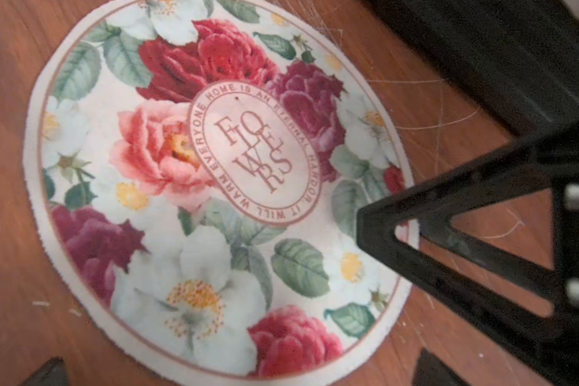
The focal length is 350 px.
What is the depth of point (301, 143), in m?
0.17
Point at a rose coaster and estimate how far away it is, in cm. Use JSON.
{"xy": [214, 145], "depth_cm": 15.0}
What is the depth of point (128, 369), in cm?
10.6
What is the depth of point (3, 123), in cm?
12.0
